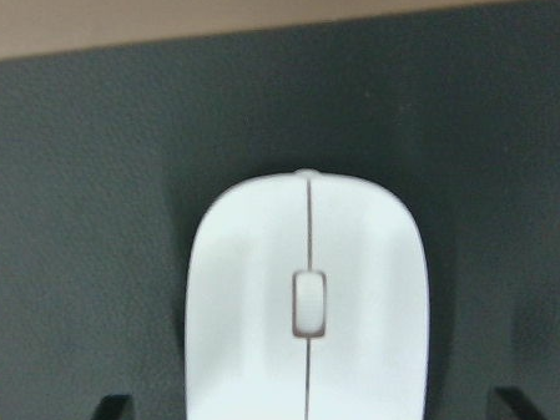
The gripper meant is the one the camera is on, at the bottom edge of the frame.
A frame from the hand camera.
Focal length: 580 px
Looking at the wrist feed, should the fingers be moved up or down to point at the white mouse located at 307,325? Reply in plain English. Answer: Up from the camera's view.
